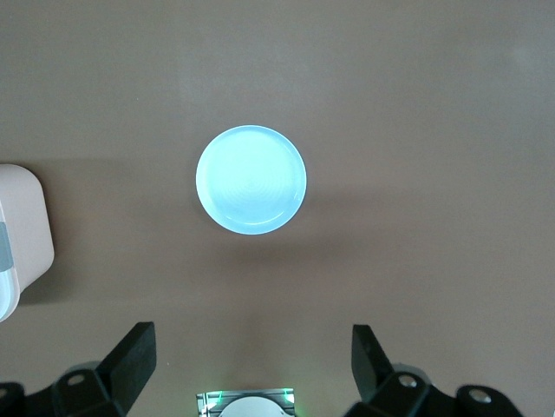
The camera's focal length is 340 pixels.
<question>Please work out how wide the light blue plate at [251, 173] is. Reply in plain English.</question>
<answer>The width of the light blue plate at [251, 173] is 18.4 centimetres.</answer>
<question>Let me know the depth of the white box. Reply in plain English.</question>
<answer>From the lens, the white box is about 49.8 centimetres away.</answer>
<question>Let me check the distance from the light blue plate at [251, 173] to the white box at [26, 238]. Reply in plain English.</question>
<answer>Taking depth into account, the light blue plate at [251, 173] and the white box at [26, 238] are 35.7 centimetres apart.</answer>
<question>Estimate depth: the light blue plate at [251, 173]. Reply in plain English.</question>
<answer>From the viewpoint of this photo, the light blue plate at [251, 173] is 57.9 centimetres away.</answer>
